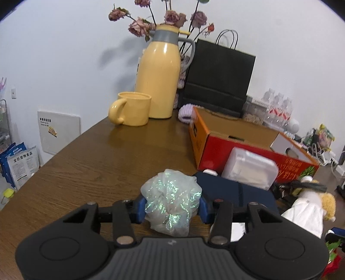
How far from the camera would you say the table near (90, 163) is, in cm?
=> about 24.1 centimetres
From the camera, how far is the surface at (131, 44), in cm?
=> about 60.7 centimetres
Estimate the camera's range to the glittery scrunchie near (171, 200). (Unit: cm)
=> about 12.4 centimetres
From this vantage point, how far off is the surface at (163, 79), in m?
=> about 0.439 metres
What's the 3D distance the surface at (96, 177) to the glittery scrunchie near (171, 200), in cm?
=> about 14.6 centimetres
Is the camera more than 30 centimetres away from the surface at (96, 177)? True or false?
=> false
